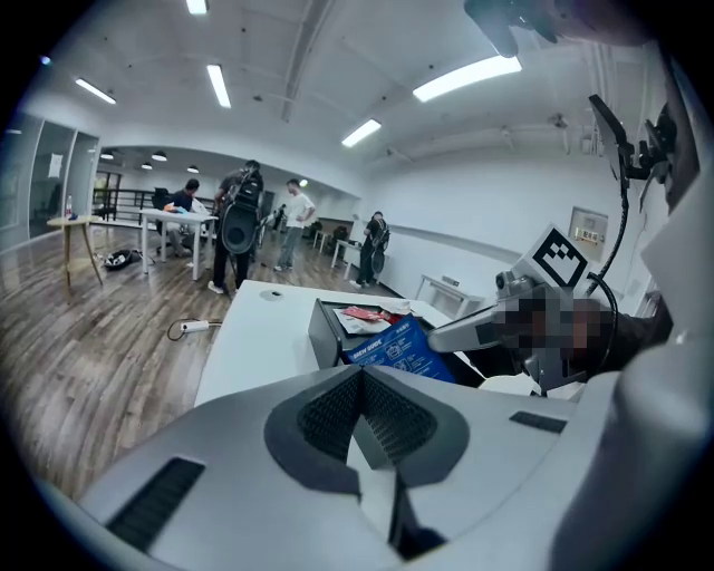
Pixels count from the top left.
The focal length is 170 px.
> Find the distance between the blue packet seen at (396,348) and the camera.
Approx. 0.6ft.
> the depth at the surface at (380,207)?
Approx. 13.2ft.
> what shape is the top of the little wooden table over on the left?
it looks round.
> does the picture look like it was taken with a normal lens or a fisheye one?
it looks like a fisheye lens, with curved lines and dark corners.
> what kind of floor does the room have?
wood-look planks
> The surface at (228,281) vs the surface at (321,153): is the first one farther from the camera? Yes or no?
No.
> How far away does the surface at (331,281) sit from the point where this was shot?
Approx. 10.4ft.
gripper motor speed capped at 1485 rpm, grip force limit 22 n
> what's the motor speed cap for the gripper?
1485 rpm
